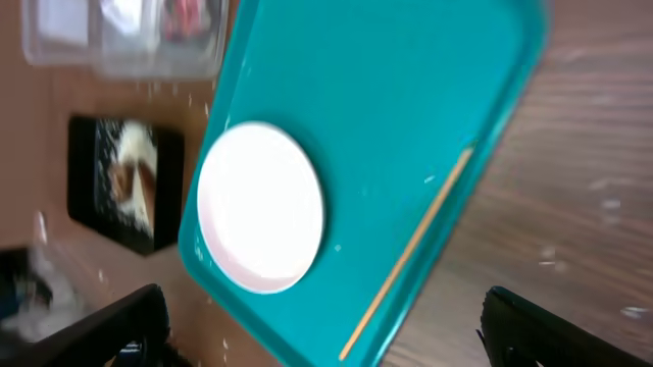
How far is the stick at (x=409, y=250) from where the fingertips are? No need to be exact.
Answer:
22 cm.
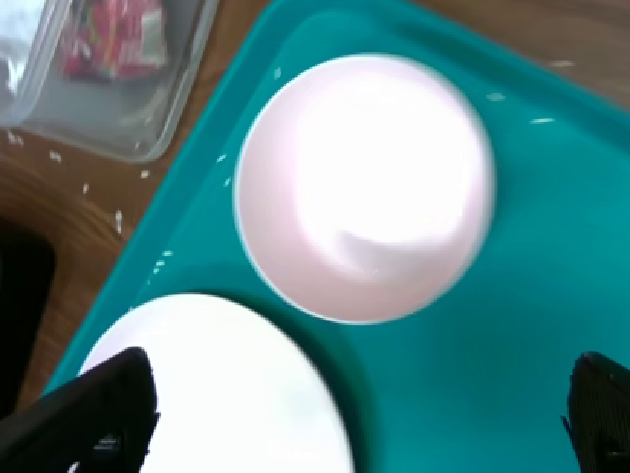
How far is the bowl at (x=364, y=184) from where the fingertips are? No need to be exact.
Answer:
17 cm.
